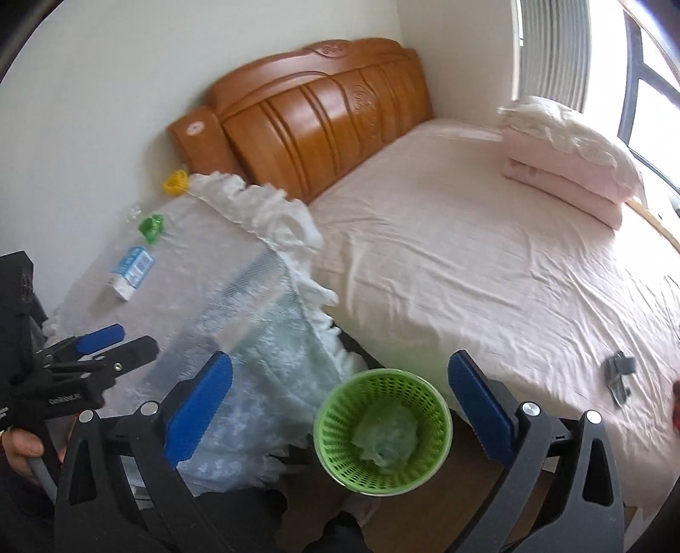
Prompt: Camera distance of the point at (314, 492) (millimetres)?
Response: approximately 765 mm

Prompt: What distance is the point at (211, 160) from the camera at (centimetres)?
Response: approximately 66.4 cm

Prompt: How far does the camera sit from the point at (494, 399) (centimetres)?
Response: approximately 7.5 cm

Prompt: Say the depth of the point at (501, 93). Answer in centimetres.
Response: approximately 102.4 cm

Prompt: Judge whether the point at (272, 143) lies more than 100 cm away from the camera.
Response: no

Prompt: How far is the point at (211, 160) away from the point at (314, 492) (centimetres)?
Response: approximately 121.6 cm

